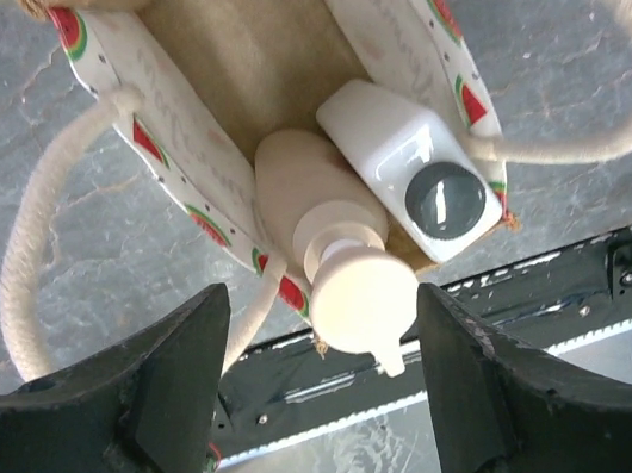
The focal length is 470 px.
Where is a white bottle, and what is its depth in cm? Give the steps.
Location: (396, 142)
Opposite edges: (375, 192), (449, 130)
Size in the image = √((449 - 375)² + (192 - 130)²) = 97 px
True size ≈ 4.5 cm
Depth = focal length · true size / size in the image = 470 · 4.5 / 97 = 21.8 cm
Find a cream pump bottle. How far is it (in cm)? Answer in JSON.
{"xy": [324, 219], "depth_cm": 23.3}
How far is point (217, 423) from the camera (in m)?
0.454
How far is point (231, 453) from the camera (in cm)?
48.2
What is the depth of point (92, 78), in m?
0.197
